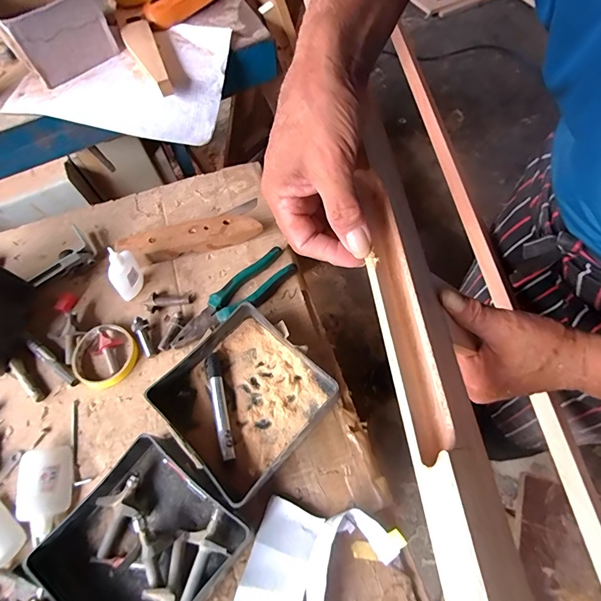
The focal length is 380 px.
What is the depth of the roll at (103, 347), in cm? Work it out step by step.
Edge pixels: (72, 356), (139, 356)
Real size across the line of sight ≈ 9.0 cm
Apparent size = 139 - 72 = 67 px
Depth = focal length * real size / apparent size = 380 * 9.0 / 67 = 51.0 cm
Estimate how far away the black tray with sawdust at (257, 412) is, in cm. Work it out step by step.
Edge pixels: (192, 464), (303, 353)
Real size across the line of sight ≈ 19.0 cm
Apparent size = sqrt((303 - 192)^2 + (464 - 353)^2) = 157 px
Depth = focal length * real size / apparent size = 380 * 19.0 / 157 = 46.0 cm
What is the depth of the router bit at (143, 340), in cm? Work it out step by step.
Edge pixels: (135, 317), (154, 355)
Real size across the line of sight ≈ 5.7 cm
Apparent size = sqrt((154 - 135)^2 + (355 - 317)^2) = 42 px
Depth = focal length * real size / apparent size = 380 * 5.7 / 42 = 51.6 cm
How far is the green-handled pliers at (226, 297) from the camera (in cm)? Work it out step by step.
Edge pixels: (273, 247), (177, 348)
Real size across the line of sight ≈ 19.5 cm
Apparent size = sqrt((273 - 177)^2 + (348 - 247)^2) = 139 px
Depth = focal length * real size / apparent size = 380 * 19.5 / 139 = 53.3 cm
